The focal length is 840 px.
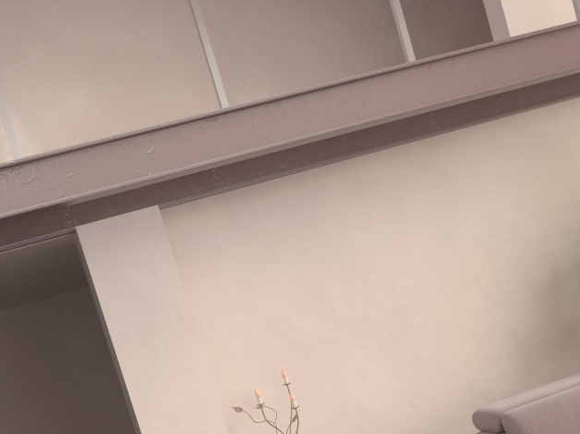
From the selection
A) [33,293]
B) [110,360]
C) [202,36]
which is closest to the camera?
[202,36]

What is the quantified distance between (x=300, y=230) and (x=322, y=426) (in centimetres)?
101

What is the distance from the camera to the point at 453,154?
15.4 feet

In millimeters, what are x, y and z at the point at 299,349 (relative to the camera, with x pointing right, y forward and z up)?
(53, 4280, -669)

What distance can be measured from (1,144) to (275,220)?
247 centimetres

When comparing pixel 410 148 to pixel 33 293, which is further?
pixel 33 293

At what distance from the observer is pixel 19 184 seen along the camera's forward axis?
3.40 m

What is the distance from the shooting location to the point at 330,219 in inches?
175

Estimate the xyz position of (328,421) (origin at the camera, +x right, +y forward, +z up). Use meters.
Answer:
(0.20, 4.24, -1.04)

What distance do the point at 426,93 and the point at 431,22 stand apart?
3.14 meters

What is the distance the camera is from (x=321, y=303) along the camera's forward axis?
171 inches

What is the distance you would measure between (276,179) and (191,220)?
490 mm

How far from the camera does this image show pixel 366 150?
14.8ft

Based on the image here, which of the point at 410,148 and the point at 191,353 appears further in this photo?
the point at 410,148

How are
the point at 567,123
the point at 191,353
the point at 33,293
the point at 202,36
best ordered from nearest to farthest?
the point at 202,36 < the point at 191,353 < the point at 567,123 < the point at 33,293

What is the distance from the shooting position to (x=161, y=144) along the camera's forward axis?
3.58 metres

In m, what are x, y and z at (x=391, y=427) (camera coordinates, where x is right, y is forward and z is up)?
(0.54, 4.32, -1.10)

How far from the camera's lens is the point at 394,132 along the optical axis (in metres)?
4.61

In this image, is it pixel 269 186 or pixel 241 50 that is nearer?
pixel 269 186

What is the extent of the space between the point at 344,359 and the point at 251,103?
1424mm

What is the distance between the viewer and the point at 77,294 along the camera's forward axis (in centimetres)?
639

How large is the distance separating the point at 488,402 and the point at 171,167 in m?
2.17

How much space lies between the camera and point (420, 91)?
3.91 metres
